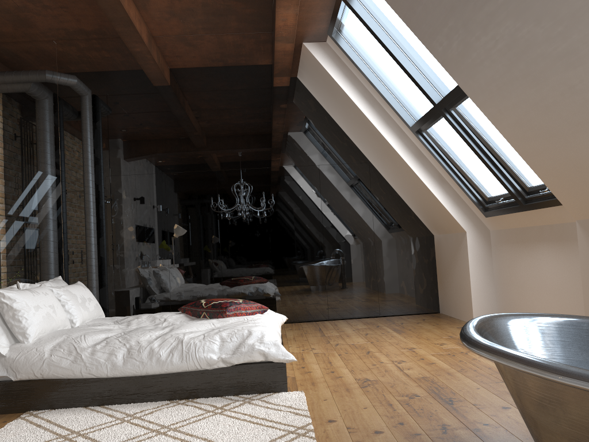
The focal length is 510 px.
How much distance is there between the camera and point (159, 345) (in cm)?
332

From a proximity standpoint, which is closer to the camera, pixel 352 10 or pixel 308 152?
pixel 352 10

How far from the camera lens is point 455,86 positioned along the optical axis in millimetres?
4186

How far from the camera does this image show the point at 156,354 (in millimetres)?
3255

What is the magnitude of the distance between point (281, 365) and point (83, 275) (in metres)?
4.04

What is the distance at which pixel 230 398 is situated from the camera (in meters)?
3.19

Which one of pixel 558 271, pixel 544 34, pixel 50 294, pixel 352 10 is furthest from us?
pixel 352 10

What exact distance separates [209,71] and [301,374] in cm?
438

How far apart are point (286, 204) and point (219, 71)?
1.94 meters

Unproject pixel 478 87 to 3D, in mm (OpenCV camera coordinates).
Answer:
(1232, -890, 3409)

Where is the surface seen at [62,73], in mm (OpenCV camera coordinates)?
(-2634, -1672, 5804)

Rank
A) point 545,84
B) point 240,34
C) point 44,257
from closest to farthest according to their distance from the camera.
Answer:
point 545,84 → point 44,257 → point 240,34

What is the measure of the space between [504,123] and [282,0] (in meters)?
2.19

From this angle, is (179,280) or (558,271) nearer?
(558,271)

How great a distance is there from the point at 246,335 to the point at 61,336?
126 cm

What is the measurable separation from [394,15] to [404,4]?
0.79 metres

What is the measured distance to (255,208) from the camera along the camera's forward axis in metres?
6.56

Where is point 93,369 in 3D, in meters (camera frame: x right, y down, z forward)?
(-1.26, 0.93, 3.20)

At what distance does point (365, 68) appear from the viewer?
17.5 feet

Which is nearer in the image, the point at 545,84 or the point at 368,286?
the point at 545,84

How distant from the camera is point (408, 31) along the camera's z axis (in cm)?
419

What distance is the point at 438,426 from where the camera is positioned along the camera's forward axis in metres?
2.52

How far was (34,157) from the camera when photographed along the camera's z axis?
496 centimetres
